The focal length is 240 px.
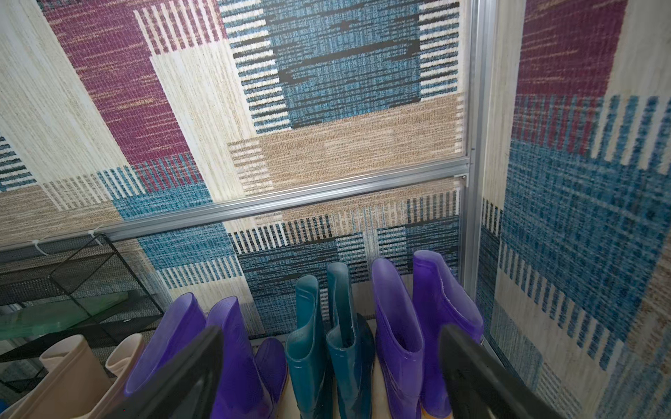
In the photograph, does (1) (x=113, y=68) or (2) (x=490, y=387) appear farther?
(1) (x=113, y=68)

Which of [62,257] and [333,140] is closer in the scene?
[333,140]

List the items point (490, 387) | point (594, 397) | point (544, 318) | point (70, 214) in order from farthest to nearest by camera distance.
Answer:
point (70, 214), point (544, 318), point (594, 397), point (490, 387)

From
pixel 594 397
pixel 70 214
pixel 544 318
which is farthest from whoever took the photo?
pixel 70 214

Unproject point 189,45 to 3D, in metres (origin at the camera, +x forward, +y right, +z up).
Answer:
(0.406, -0.246, 0.261)

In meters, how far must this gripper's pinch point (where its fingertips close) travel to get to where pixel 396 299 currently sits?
0.283

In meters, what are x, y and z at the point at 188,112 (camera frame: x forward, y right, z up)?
(0.450, -0.274, 0.169)

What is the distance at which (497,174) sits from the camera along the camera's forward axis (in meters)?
0.441

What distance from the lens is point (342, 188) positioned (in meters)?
0.494

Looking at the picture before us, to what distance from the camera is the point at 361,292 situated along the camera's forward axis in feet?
2.133

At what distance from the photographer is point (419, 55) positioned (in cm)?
42.5

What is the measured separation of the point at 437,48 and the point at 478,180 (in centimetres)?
25.1

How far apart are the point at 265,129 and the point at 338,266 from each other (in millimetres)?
288

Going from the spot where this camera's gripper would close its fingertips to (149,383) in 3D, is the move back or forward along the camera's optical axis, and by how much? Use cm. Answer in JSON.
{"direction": "back", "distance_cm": 3.0}

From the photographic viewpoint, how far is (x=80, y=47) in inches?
15.69

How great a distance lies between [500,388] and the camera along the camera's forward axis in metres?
0.064

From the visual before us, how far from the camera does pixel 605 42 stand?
23.5 centimetres

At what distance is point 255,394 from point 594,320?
51.6 cm

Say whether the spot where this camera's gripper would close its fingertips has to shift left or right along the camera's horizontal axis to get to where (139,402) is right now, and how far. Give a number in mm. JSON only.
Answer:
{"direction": "left", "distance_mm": 50}

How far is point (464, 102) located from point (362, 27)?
9.21 inches

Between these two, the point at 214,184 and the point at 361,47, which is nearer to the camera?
the point at 361,47

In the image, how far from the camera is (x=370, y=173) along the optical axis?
0.504 m

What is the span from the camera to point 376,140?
0.484 meters

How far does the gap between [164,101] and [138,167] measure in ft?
0.485

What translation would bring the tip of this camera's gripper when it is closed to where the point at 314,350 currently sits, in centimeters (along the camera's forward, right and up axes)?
(22.6, -2.4, -13.0)

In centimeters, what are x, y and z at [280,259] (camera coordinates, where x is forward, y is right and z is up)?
(60.7, -13.2, -12.5)

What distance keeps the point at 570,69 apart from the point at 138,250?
2.786 ft
